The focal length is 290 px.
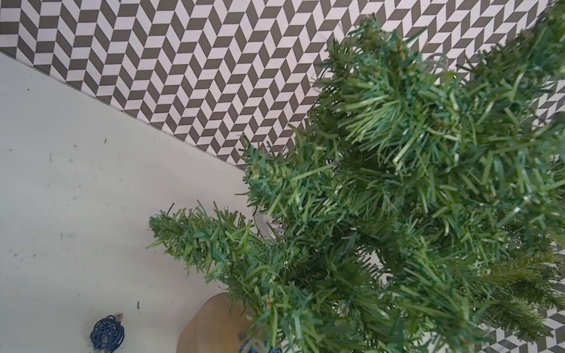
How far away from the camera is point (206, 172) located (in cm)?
59.0

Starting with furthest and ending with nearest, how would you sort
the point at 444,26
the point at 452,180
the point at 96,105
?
the point at 444,26 → the point at 96,105 → the point at 452,180

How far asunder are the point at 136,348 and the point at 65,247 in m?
0.134

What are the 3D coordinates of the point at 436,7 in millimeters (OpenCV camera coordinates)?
(257, -272, 566)

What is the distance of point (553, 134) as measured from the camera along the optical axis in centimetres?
16.6

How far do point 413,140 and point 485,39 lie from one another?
0.594 meters

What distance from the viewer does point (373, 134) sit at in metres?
0.156

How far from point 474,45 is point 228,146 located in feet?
1.648

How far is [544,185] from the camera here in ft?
0.591

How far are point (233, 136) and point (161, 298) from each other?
37.3 cm

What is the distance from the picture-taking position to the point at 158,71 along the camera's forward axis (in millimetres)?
515

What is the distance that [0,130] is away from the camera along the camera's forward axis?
0.338 m

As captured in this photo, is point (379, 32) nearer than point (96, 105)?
Yes

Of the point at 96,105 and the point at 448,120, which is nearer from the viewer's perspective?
the point at 448,120

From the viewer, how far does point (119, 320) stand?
0.921ft

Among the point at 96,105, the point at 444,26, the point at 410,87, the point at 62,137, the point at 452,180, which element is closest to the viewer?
the point at 410,87

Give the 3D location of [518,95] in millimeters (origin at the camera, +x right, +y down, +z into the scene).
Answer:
(119, -39, 174)

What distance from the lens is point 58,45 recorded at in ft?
1.478

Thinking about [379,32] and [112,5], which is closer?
[379,32]

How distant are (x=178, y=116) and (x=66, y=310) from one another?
39.8 cm

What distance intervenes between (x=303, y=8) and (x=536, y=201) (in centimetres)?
44.5

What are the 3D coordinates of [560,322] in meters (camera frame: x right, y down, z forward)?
(0.561, 0.282, 0.685)

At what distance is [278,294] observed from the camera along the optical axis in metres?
0.155
